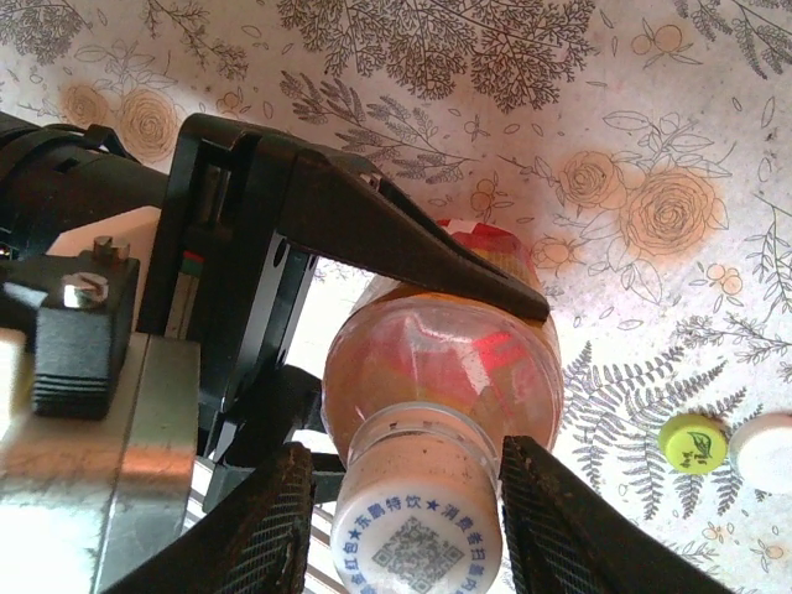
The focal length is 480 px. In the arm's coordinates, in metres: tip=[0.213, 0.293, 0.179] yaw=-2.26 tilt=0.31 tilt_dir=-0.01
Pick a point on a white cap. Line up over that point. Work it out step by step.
White cap: at (416, 529)
Spot straight below the gripper: (407, 462)
Offset right in the picture ≈ 0.004 m
Offset up in the picture ≈ 0.000 m
Picture right, in the arm's axes = (cos(yaw), sin(yaw)) = (cos(-2.26), sin(-2.26)) = (-0.636, -0.772)
Picture up, in the arm's axes = (-sin(yaw), cos(yaw)) = (0.772, -0.636)
Move = offset right × picture right + offset up × picture up = 0.004 × (-0.636, -0.772) + 0.000 × (0.772, -0.636) = (-0.003, -0.003) m
Target = tip + move = (0.213, 0.293) + (-0.003, -0.003) = (0.210, 0.290) m
Distance to move = √((-0.003)² + (-0.003)²) = 0.004 m
Lined up already (within 0.02 m)? 0.004 < 0.02, so yes
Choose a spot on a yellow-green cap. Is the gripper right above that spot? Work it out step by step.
Yellow-green cap: at (694, 446)
Spot straight below the gripper: (407, 462)
Offset right in the picture ≈ 0.117 m
Offset up in the picture ≈ -0.078 m (measured in the arm's xy plane; from this camera angle, the point appears above the landing spot)
Picture right, in the arm's axes = (cos(yaw), sin(yaw)) = (cos(-2.26), sin(-2.26)) = (-0.636, -0.772)
Picture up, in the arm's axes = (-sin(yaw), cos(yaw)) = (0.772, -0.636)
Move = offset right × picture right + offset up × picture up = 0.117 × (-0.636, -0.772) + (-0.078) × (0.772, -0.636) = (-0.135, -0.041) m
Target = tip + move = (0.213, 0.293) + (-0.135, -0.041) = (0.078, 0.252) m
Distance to move = √((-0.135)² + (-0.041)²) = 0.141 m
Lined up (within 0.02 m)? 0.141 ≥ 0.02, so no
